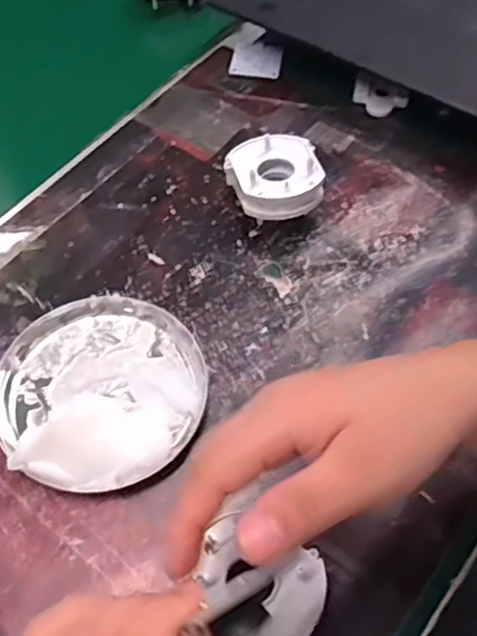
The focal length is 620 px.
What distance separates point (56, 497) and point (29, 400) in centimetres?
6.7

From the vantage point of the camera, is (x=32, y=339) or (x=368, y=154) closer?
(x=32, y=339)

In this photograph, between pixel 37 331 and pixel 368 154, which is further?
pixel 368 154

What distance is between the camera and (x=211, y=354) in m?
0.397

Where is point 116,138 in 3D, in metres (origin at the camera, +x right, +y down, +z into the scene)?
(-0.100, -0.144, 0.514)

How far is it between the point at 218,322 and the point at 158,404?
2.82 inches

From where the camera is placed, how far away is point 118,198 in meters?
0.471

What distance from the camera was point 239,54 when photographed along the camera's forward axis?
56.4 centimetres

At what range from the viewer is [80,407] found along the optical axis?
0.352 metres

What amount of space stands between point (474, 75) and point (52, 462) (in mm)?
410

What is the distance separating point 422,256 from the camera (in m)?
0.437

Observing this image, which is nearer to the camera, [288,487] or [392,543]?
[288,487]

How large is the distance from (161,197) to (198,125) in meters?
0.084

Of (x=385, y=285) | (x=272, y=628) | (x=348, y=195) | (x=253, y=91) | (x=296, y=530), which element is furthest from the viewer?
(x=253, y=91)

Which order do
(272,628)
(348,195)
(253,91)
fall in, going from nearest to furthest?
(272,628)
(348,195)
(253,91)

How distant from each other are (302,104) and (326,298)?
0.630 ft

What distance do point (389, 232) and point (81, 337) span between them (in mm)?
227

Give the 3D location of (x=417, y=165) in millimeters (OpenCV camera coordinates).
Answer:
(134, -113, 484)

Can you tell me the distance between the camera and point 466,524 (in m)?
0.333

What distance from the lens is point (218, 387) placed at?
38.3 centimetres

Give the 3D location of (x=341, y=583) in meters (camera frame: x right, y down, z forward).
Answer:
(0.054, 0.141, 0.319)

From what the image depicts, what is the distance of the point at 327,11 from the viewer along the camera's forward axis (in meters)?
0.532

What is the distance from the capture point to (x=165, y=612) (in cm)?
20.0
